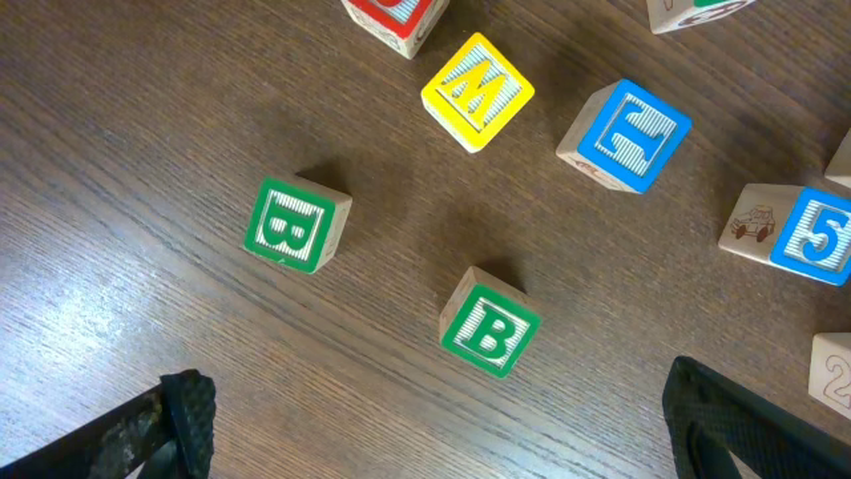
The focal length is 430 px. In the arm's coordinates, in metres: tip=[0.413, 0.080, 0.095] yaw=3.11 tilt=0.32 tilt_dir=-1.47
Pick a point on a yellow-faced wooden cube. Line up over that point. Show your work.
Yellow-faced wooden cube: at (476, 92)
Spot straight below the gripper: (434, 283)
Gap right in the image ≈ 0.015 m
Gap up in the image ≈ 0.077 m
Image right, in the arm's axes = (cos(yaw), sin(yaw)) = (cos(3.11), sin(3.11)) = (-1.000, 0.032)
Image up, in the arm's axes = (-sin(yaw), cos(yaw)) = (-0.032, -1.000)
Move = gap right · image right + gap up · image up = 0.015 · (-1.000, 0.032) + 0.077 · (-0.032, -1.000) = (-0.017, -0.077) m
New position = tip + move = (0.413, 0.080) + (-0.017, -0.077) = (0.396, 0.003) m
Distance to move = √((-0.017)² + (-0.077)²) = 0.079 m
Lined up already (within 0.02 m)? 0.079 ≥ 0.02, so no
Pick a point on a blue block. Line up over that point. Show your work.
Blue block: at (630, 141)
Spot straight below the gripper: (434, 283)
Gap right in the image ≈ 0.069 m
Gap up in the image ≈ 0.061 m
Image right, in the arm's axes = (cos(yaw), sin(yaw)) = (cos(3.11), sin(3.11)) = (-1.000, 0.032)
Image up, in the arm's axes = (-sin(yaw), cos(yaw)) = (-0.032, -1.000)
Move = gap right · image right + gap up · image up = 0.069 · (-1.000, 0.032) + 0.061 · (-0.032, -1.000) = (-0.071, -0.059) m
New position = tip + move = (0.413, 0.080) + (-0.071, -0.059) = (0.342, 0.021) m
Distance to move = √((-0.071)² + (-0.059)²) = 0.092 m
Lined up already (within 0.02 m)? 0.092 ≥ 0.02, so no
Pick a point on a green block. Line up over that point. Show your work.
Green block: at (299, 214)
Spot straight below the gripper: (434, 283)
Gap right in the image ≈ -0.051 m
Gap up in the image ≈ 0.033 m
Image right, in the arm's axes = (cos(yaw), sin(yaw)) = (cos(3.11), sin(3.11)) = (-1.000, 0.032)
Image up, in the arm's axes = (-sin(yaw), cos(yaw)) = (-0.032, -1.000)
Move = gap right · image right + gap up · image up = -0.051 · (-1.000, 0.032) + 0.033 · (-0.032, -1.000) = (0.050, -0.035) m
New position = tip + move = (0.413, 0.080) + (0.050, -0.035) = (0.463, 0.045) m
Distance to move = √(0.050² + (-0.035)²) = 0.061 m
Lined up already (within 0.02 m)? 0.061 ≥ 0.02, so no
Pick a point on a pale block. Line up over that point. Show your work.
Pale block: at (831, 345)
Spot straight below the gripper: (434, 283)
Gap right in the image ≈ 0.172 m
Gap up in the image ≈ -0.022 m
Image right, in the arm's axes = (cos(yaw), sin(yaw)) = (cos(3.11), sin(3.11)) = (-1.000, 0.032)
Image up, in the arm's axes = (-sin(yaw), cos(yaw)) = (-0.032, -1.000)
Move = gap right · image right + gap up · image up = 0.172 · (-1.000, 0.032) + (-0.022) · (-0.032, -1.000) = (-0.171, 0.028) m
New position = tip + move = (0.413, 0.080) + (-0.171, 0.028) = (0.242, 0.108) m
Distance to move = √((-0.171)² + 0.028²) = 0.173 m
Lined up already (within 0.02 m)? 0.173 ≥ 0.02, so no
